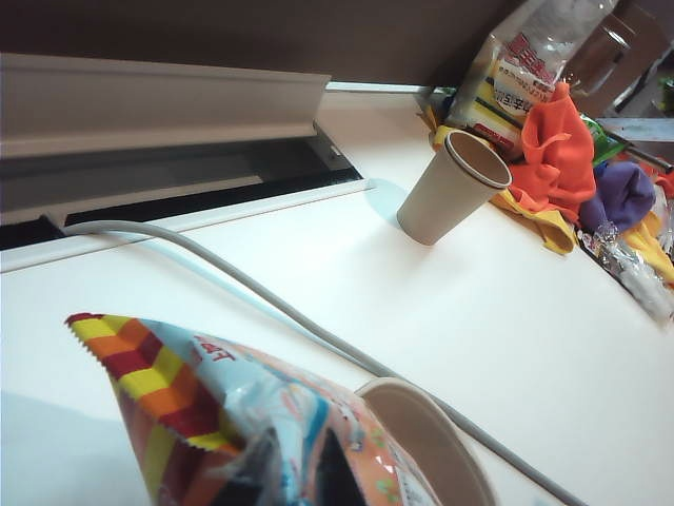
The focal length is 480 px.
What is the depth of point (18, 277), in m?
0.256
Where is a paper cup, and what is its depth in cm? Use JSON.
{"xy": [464, 174], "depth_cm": 42.5}
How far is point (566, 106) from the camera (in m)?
0.662
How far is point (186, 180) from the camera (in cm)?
37.3
